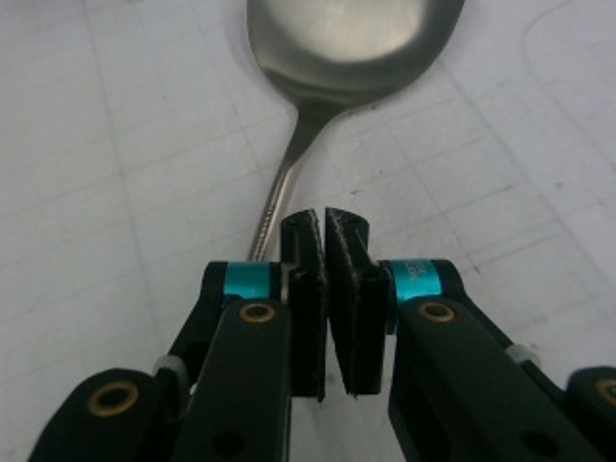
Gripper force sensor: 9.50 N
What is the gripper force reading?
9.50 N
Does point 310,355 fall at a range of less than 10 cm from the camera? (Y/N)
Y
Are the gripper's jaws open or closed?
Nearly closed
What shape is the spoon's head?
The spoon's head is broad and rounded, narrowing toward the handle.
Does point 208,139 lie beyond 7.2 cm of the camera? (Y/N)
Y
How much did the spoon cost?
The photo can't tell us what the spoon cost.
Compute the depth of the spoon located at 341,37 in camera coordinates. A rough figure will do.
About 16 cm
